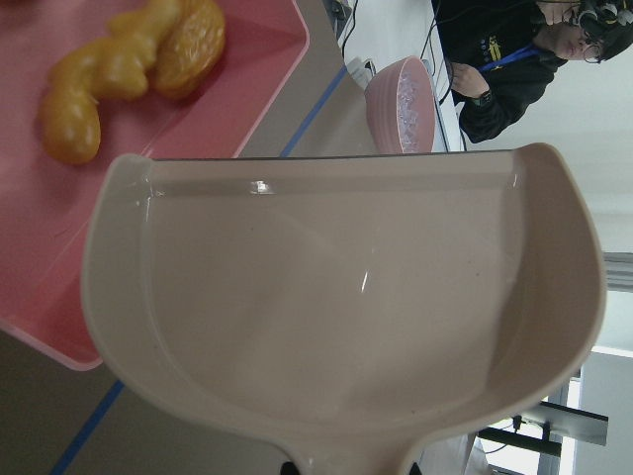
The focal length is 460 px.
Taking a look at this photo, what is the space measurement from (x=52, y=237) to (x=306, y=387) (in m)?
0.226

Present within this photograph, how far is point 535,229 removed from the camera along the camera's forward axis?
0.223 meters

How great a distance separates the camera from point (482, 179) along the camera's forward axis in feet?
0.772

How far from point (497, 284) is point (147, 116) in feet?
0.996

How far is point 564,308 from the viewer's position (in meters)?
0.198

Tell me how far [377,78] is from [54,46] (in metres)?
0.562

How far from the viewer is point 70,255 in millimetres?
328

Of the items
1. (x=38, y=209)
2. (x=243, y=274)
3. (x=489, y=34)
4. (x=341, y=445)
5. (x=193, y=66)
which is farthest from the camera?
(x=489, y=34)

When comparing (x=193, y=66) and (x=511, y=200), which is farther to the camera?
(x=193, y=66)

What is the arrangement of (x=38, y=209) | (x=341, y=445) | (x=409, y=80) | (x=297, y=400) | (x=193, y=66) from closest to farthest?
(x=341, y=445), (x=297, y=400), (x=38, y=209), (x=193, y=66), (x=409, y=80)

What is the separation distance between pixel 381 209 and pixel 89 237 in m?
0.136

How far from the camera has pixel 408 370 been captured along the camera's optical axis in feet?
0.670

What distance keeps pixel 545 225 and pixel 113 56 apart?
0.299 meters

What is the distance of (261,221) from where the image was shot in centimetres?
23.4

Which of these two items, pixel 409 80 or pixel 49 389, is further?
pixel 409 80

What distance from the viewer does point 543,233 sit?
0.220 m

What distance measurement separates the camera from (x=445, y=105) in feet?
4.309

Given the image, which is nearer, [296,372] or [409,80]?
[296,372]

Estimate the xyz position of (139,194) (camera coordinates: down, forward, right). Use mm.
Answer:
(-23, 232, -89)

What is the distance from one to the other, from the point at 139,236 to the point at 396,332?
5.16 inches

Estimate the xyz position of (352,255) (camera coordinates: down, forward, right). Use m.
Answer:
(0.008, 0.228, 0.018)

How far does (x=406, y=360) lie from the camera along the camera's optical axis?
20.6 cm

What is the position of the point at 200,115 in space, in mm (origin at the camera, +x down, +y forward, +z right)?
(-105, 388, -98)
